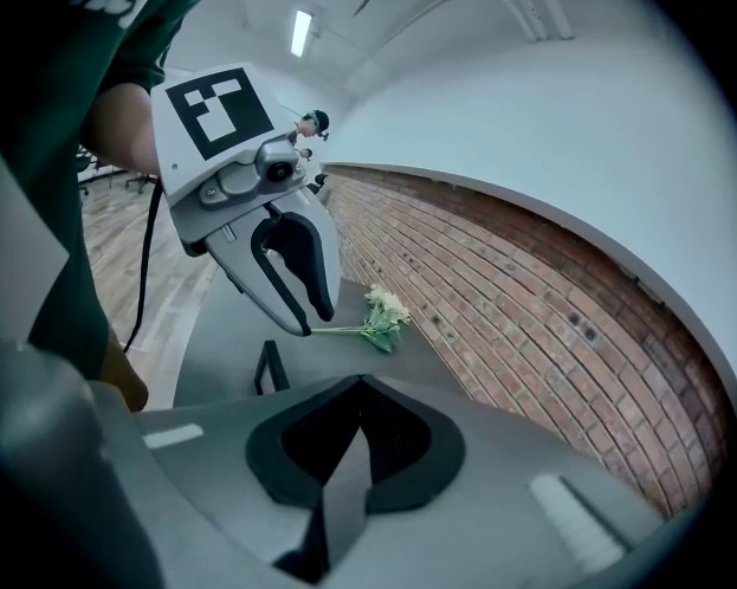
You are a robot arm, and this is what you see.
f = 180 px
### How far is point (239, 348) from where the picture was taken?
290 mm

### Find the difference in distance from the camera, point (402, 151) versus point (458, 166).
354 mm

### How long would a straight line from the brick wall at pixel (522, 310) to point (239, 348) be?
809 mm

### How far is point (328, 172) located from point (458, 166)?
3013 mm

### Has the brick wall at pixel (522, 310) got more than 900 mm of space between it and the camera?
no

### Depth reading at point (221, 331)?
289 mm

